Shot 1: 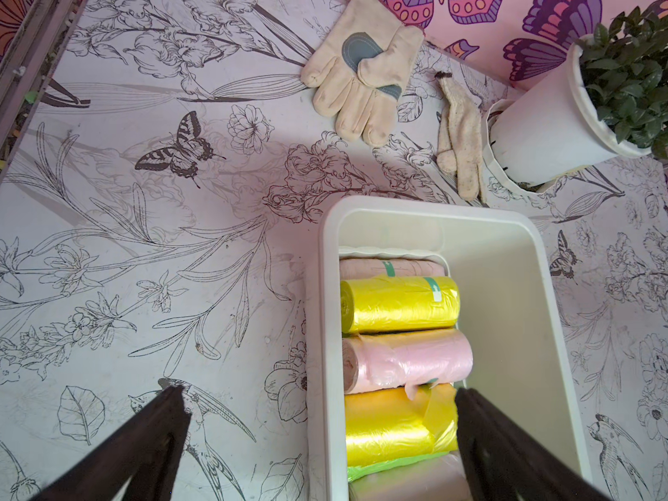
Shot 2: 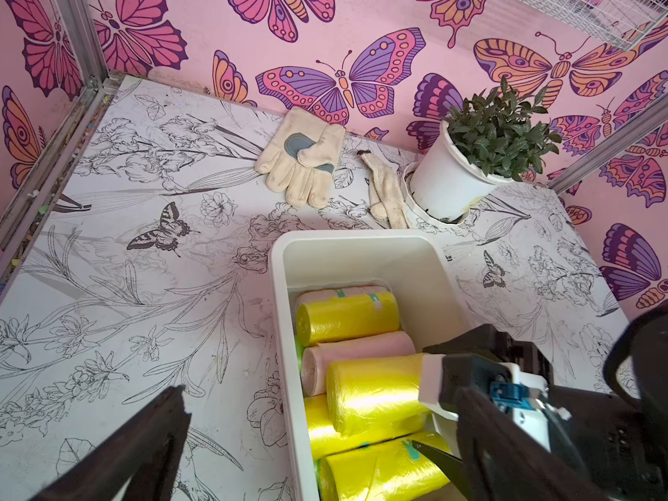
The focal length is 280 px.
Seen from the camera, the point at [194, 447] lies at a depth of 29.4 cm.
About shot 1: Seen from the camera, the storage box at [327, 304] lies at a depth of 18.0 cm.
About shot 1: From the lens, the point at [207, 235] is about 29.8 cm away.
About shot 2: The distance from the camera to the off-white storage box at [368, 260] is 36.0 cm.
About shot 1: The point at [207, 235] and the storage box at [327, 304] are 18.3 cm apart.
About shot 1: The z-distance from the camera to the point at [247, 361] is 28.8 cm.
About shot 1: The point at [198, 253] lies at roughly 29.1 cm from the camera.
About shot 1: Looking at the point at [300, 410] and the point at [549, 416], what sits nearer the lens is the point at [549, 416].
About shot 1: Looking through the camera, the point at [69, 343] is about 24.1 cm away.
